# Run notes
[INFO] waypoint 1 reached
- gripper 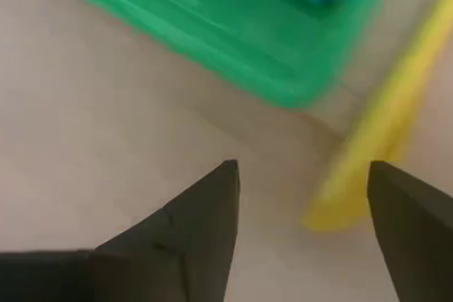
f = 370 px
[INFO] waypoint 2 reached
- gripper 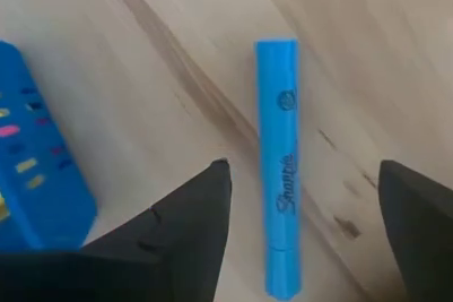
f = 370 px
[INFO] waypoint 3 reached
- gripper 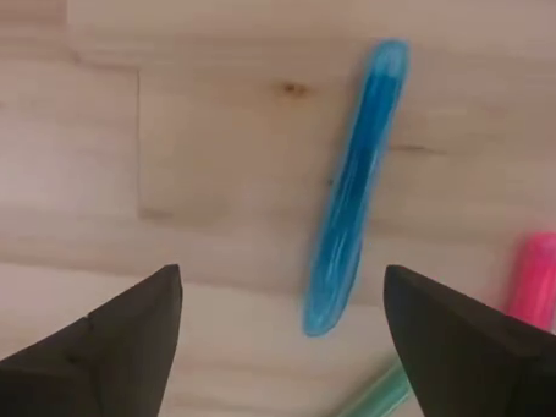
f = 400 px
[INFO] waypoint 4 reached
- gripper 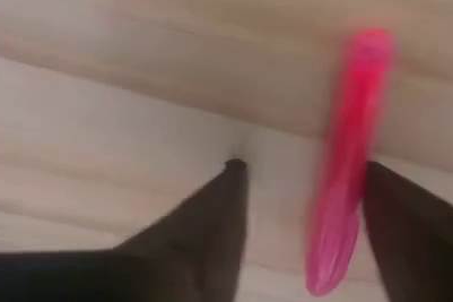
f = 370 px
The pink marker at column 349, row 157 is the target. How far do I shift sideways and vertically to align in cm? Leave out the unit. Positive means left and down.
(-1.1, -0.8)
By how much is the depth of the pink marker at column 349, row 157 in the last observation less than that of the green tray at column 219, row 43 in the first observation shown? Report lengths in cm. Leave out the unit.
3.2
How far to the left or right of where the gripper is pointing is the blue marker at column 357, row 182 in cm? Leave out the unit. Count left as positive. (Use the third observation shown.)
-2.1
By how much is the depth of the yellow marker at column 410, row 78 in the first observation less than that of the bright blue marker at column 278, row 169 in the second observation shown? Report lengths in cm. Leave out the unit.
3.1
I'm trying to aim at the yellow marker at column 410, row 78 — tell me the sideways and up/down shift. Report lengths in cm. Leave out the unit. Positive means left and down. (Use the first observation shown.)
(-3.6, -2.4)
